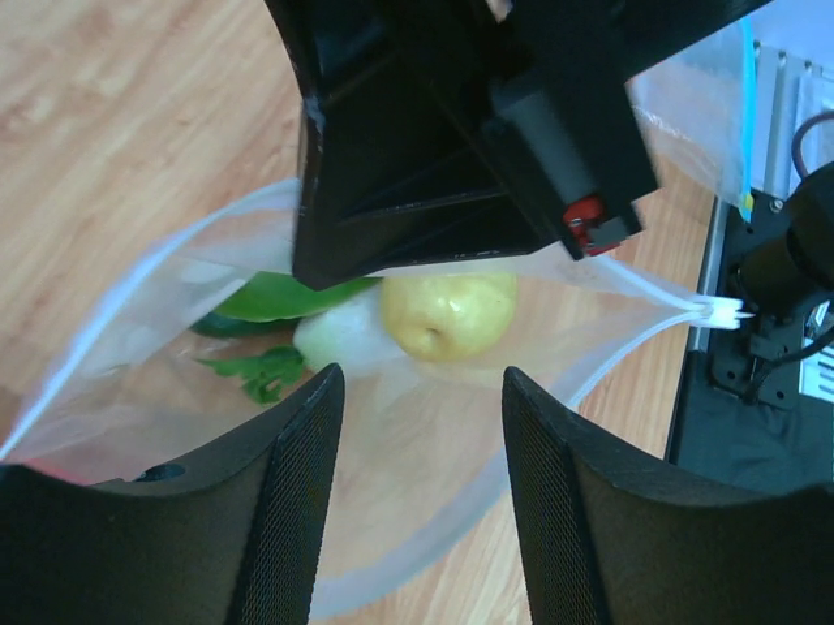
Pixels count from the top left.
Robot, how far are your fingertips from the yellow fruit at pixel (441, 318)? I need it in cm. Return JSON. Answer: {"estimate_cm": 10.5}
